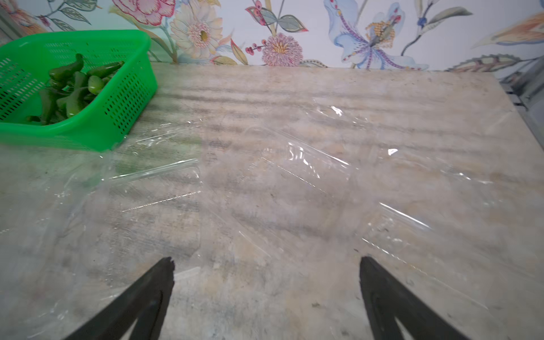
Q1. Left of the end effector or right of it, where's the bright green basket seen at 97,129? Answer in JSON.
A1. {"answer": "left"}

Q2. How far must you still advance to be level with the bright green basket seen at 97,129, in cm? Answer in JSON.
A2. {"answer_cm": 23.5}

